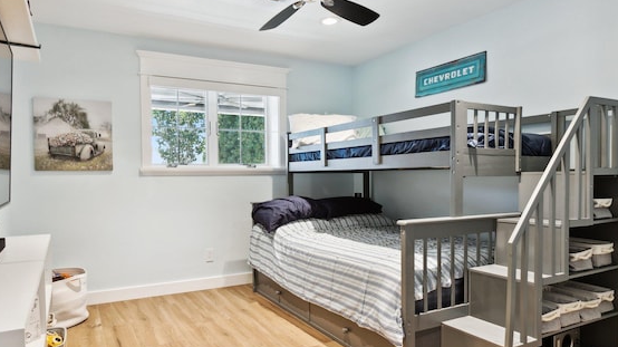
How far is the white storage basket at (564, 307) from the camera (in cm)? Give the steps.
Endpoints: (542, 308), (581, 308)
Physical size: about 20.8 cm
Size in pixels = 581 - 542 = 39 px
Focal length: about 390 px
Distance from the camera = focal length * physical size / size in pixels = 390 * 20.8 / 39 = 208.0 cm
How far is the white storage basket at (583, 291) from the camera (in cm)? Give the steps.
Endpoints: (554, 286), (613, 302)
Physical size: about 35.1 cm
Size in pixels = sqrt((613 - 554)^2 + (302 - 286)^2) = 61 px
Distance from the camera = focal length * physical size / size in pixels = 390 * 35.1 / 61 = 224.4 cm
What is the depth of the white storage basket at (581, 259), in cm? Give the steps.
Endpoints: (579, 246), (579, 271)
Physical size: about 13.6 cm
Size in pixels = 271 - 246 = 25 px
Distance from the camera = focal length * physical size / size in pixels = 390 * 13.6 / 25 = 212.2 cm
